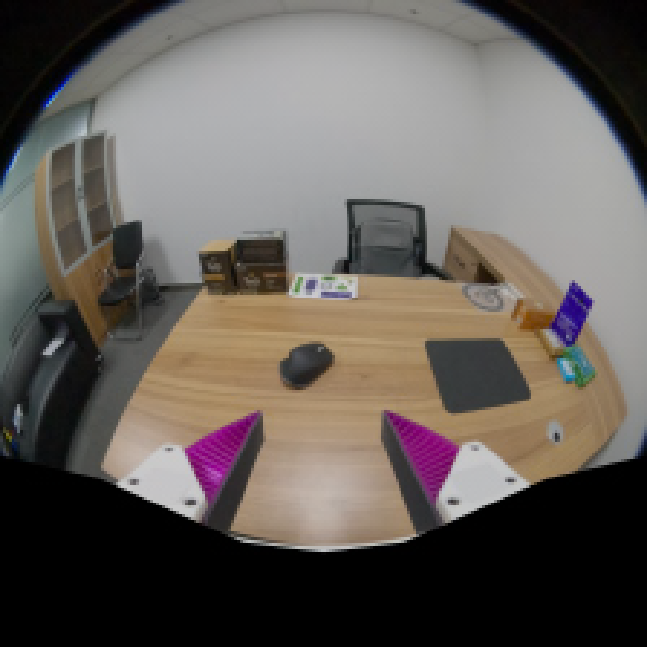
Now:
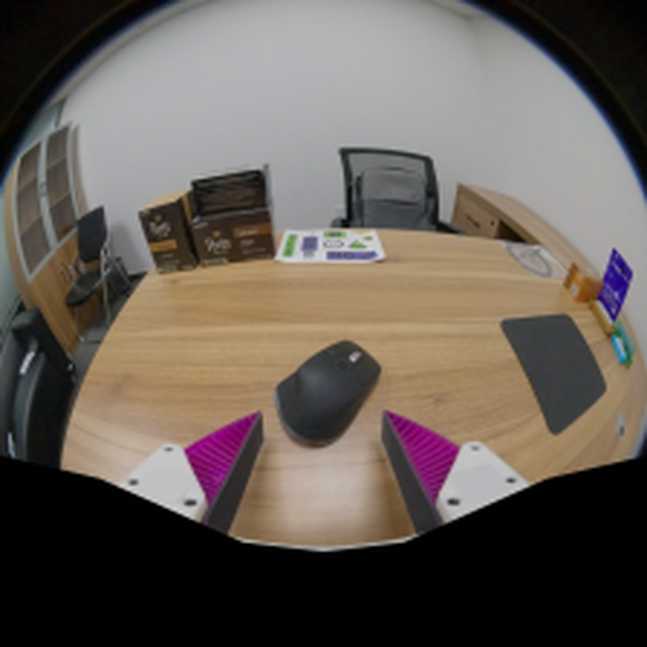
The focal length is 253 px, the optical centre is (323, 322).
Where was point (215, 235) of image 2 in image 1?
[250, 275]
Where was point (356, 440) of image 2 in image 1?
[315, 389]
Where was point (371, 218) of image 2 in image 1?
[365, 261]
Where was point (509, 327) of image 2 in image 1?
[431, 345]
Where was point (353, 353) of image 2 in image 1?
[319, 347]
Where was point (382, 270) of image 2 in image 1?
[354, 305]
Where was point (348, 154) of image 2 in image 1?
[352, 205]
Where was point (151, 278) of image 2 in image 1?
[203, 297]
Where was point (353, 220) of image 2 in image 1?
[352, 262]
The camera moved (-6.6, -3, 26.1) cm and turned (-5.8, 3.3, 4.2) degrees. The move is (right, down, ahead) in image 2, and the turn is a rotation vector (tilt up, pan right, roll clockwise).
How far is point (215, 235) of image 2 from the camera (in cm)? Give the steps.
Same point in image 1: (250, 275)
Lens distortion: too large to triangulate
Depth ~ 40.1 cm
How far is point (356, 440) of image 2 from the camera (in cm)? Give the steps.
Same point in image 1: (315, 389)
Lens distortion: too large to triangulate
Depth ~ 21.9 cm
